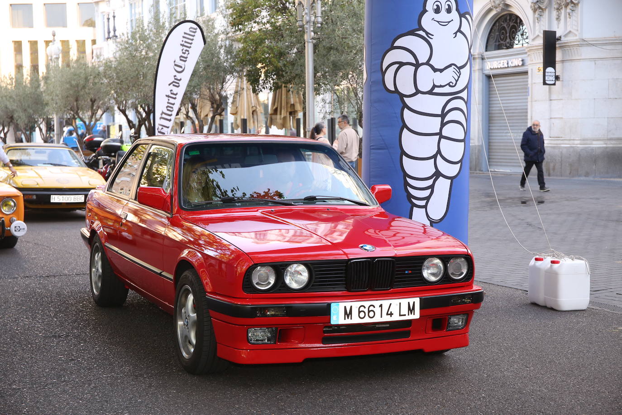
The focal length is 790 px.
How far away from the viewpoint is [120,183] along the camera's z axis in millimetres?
6598

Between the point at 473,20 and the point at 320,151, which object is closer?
the point at 320,151

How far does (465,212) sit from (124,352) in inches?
141

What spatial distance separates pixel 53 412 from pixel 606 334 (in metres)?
3.84

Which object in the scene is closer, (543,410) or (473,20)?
(543,410)

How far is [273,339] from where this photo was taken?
13.8 feet

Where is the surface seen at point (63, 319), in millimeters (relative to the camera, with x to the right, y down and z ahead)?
(-1951, 878, 6191)

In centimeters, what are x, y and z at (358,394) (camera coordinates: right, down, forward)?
(26, 102, 429)

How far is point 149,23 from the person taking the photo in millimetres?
33469

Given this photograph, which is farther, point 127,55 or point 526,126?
point 127,55

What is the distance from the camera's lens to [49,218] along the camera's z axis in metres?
14.7

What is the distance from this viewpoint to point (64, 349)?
17.2 ft

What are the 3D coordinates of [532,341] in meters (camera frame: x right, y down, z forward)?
(1.55, 0.94, 5.51)

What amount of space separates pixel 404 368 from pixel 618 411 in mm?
1283

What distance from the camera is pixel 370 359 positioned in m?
5.00

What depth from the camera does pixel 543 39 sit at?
23.4 meters

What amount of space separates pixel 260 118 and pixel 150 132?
481cm

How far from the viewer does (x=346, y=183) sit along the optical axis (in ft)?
18.3

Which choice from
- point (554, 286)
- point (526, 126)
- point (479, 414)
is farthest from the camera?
point (526, 126)

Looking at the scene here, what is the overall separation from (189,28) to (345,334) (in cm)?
1125

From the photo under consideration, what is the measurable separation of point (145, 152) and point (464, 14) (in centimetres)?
316

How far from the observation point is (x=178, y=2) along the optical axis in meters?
45.7

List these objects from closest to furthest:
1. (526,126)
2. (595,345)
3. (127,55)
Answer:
(595,345) < (526,126) < (127,55)
